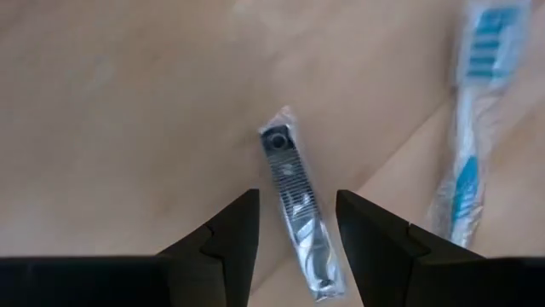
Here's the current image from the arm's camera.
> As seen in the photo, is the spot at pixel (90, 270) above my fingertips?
No.
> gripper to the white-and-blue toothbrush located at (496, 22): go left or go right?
Right.
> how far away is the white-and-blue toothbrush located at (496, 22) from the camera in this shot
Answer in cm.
About 11.0 cm.
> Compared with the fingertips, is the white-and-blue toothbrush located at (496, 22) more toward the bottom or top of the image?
Top.
